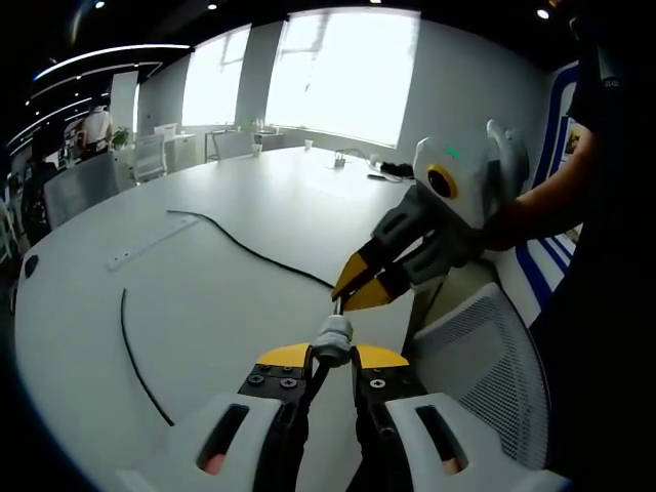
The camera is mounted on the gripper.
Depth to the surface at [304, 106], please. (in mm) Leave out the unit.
2404
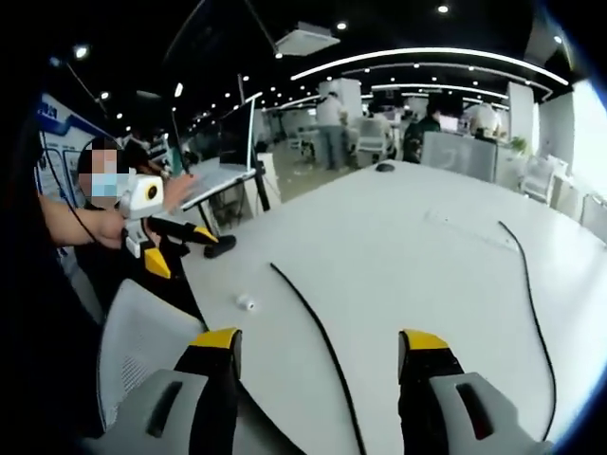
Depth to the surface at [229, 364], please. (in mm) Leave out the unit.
67
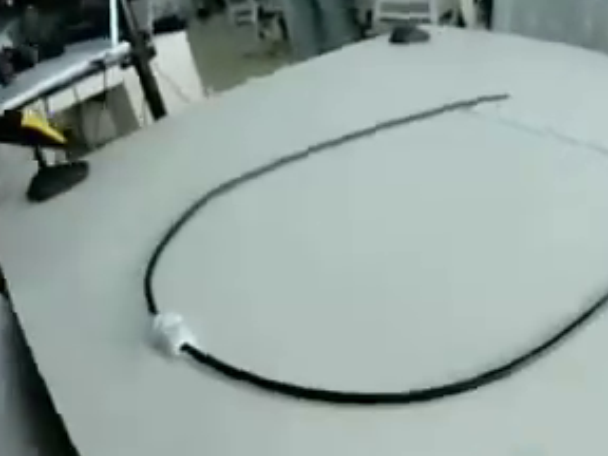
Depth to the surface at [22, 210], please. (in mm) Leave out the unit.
513
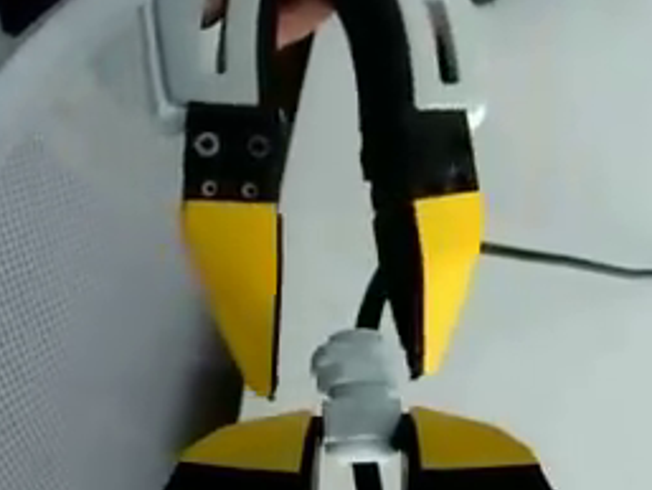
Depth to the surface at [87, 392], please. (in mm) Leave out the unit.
260
